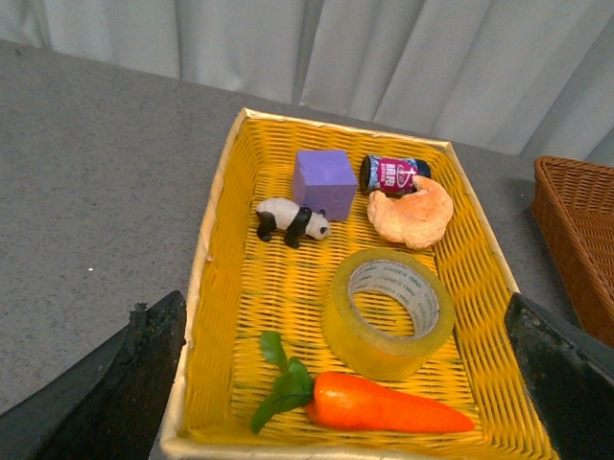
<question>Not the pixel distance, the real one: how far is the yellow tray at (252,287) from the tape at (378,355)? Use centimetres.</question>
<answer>14 cm.</answer>
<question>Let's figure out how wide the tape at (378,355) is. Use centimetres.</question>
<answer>11 cm.</answer>
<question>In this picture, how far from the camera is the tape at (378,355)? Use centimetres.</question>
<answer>30 cm.</answer>
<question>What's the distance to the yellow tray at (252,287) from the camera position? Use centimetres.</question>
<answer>37 cm.</answer>
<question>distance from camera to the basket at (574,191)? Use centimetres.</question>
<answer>56 cm.</answer>
